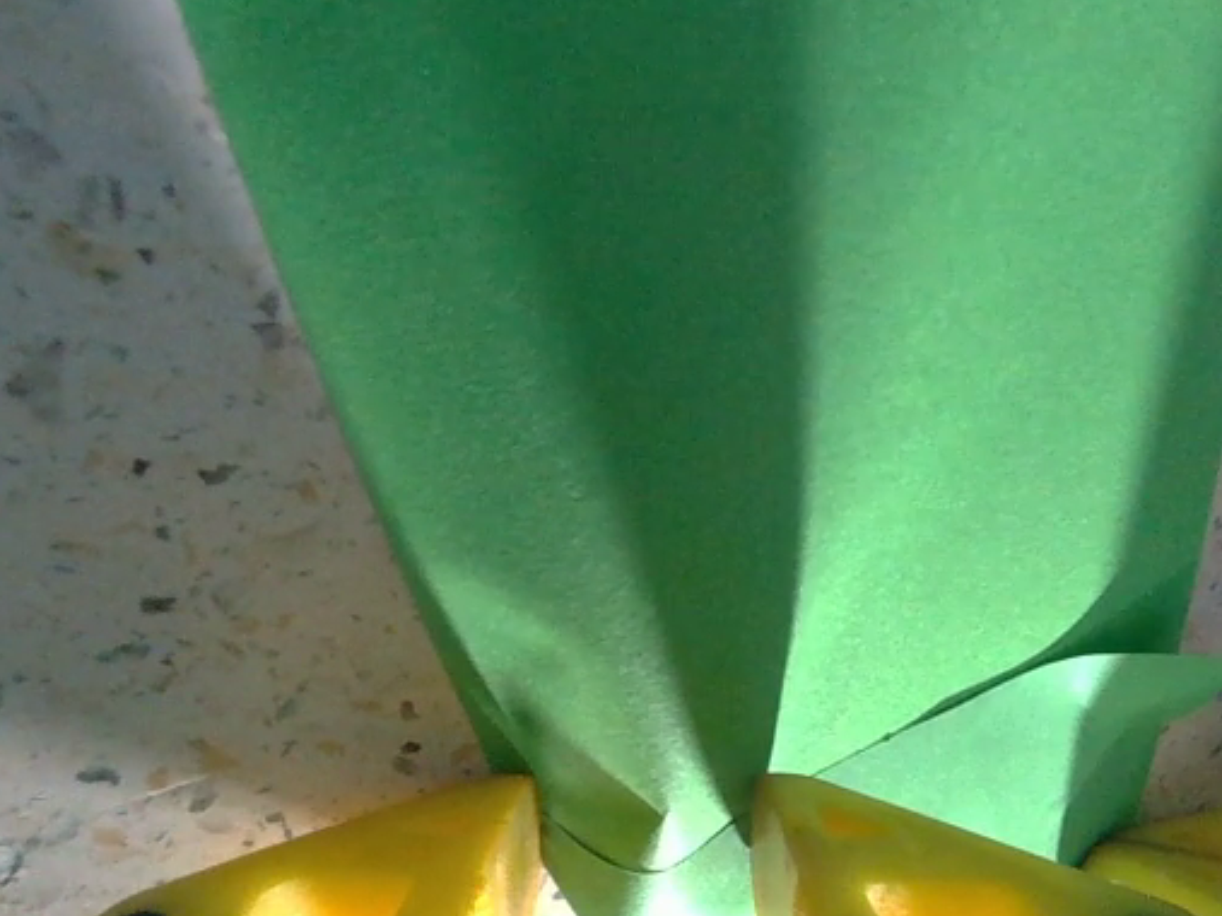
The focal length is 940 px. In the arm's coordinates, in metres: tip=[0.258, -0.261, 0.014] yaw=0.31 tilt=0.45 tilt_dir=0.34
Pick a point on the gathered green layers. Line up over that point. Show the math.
Gathered green layers: pixel (774, 336)
Going straight down, the gripper lands at: (632, 807)
Error right in the image ≈ 0.013 m
Error up in the image ≈ 0.048 m
Image right, in the arm's axes = (cos(yaw), sin(yaw)) = (cos(0.31), sin(0.31)) = (0.952, 0.305)
Image up, in the arm's axes = (-sin(yaw), cos(yaw)) = (-0.305, 0.952)
Move = error right × image right + error up × image up = 0.013 × (0.952, 0.305) + 0.048 × (-0.305, 0.952) = (-0.002, 0.050) m
New position = tip + move = (0.258, -0.261) + (-0.002, 0.050) = (0.256, -0.211) m
Length of the move = √((-0.002)² + 0.050²) = 0.050 m
Lined up before moving (within 0.02 m)? 0.050 ≥ 0.02, so no
